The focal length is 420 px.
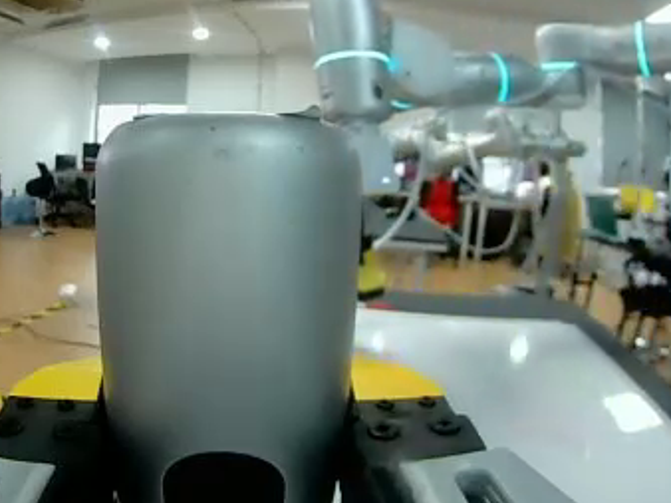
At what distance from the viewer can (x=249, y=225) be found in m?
0.068

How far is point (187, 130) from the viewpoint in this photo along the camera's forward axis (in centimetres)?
6.6

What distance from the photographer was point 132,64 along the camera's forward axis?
4711 millimetres

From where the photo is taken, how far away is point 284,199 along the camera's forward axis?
2.78 inches

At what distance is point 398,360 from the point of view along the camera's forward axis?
553 mm

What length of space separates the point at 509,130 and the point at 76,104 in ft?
18.150

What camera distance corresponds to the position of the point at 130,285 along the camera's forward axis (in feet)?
0.225

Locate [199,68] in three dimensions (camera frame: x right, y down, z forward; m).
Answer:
(-1.683, -2.325, 4.792)

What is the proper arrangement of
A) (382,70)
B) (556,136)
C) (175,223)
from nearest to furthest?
(175,223) < (382,70) < (556,136)

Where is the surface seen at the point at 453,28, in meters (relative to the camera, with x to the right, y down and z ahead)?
(1.387, -2.268, 3.951)

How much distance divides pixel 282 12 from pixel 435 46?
3835 mm

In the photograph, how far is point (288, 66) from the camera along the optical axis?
189.47 inches

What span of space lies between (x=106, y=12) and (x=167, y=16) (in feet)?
2.403

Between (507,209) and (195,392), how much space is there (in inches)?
193.79

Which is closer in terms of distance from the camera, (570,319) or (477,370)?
(477,370)

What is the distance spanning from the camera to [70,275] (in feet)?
9.475

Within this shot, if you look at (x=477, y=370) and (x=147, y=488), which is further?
(x=477, y=370)
